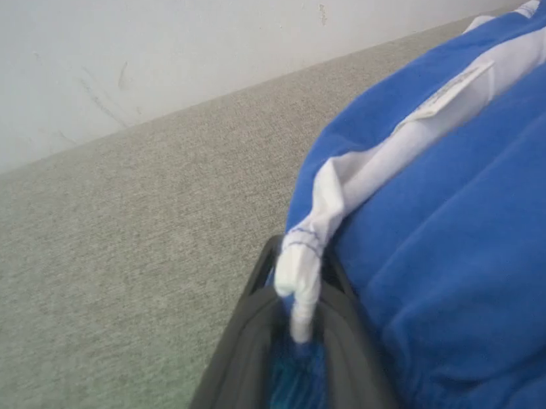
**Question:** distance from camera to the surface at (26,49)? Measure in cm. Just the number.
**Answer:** 32.1

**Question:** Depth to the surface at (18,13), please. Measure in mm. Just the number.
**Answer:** 297

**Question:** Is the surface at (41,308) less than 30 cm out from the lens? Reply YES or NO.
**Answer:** YES

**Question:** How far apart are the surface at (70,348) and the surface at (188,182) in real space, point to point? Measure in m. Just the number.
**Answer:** 0.088

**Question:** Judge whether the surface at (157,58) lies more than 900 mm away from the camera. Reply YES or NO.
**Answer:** NO

